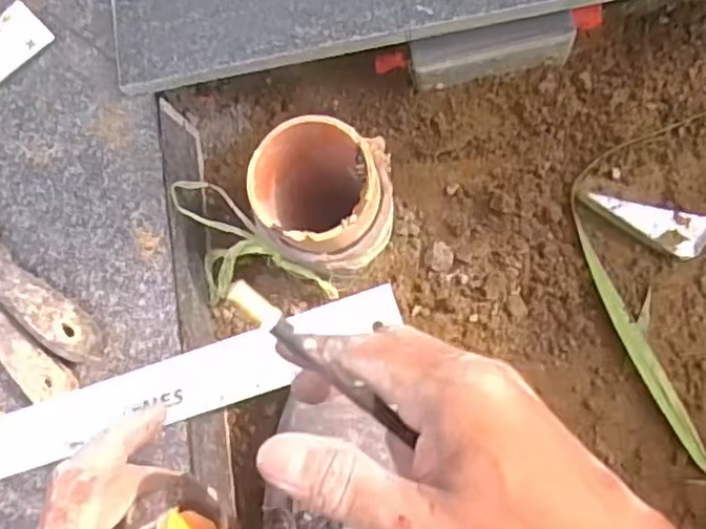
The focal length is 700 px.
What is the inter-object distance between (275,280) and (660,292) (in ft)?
0.951

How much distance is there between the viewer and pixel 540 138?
1.812 feet

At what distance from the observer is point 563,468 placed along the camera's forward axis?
21.8cm

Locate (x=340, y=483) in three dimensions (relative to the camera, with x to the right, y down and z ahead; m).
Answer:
(-0.004, 0.071, 0.226)

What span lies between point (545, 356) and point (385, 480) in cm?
33.3

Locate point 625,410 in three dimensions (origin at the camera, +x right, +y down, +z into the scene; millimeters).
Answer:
(197, 106, 520)

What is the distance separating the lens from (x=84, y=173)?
1.650ft

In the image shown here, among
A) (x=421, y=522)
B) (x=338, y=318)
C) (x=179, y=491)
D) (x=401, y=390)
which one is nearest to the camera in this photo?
(x=421, y=522)

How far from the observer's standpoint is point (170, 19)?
19.09 inches

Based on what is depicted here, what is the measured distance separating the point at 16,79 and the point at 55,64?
3.4 cm

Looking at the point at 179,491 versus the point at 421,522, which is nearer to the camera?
the point at 421,522

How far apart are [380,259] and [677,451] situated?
0.250m

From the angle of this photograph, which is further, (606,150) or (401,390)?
(606,150)

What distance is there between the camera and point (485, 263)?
1.750 ft

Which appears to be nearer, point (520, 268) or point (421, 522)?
point (421, 522)

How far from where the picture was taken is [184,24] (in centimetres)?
48.3

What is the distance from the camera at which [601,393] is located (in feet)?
1.723

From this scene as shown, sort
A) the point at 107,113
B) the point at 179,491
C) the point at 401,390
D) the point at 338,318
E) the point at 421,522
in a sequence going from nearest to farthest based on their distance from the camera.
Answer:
the point at 421,522, the point at 401,390, the point at 179,491, the point at 338,318, the point at 107,113

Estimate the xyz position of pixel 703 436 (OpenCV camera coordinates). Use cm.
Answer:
(24.5, 12.1, 50.6)

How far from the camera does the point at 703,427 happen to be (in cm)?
50.8

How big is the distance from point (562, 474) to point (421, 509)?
0.044 meters

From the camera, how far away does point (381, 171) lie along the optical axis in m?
0.482

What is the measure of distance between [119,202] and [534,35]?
12.84 inches
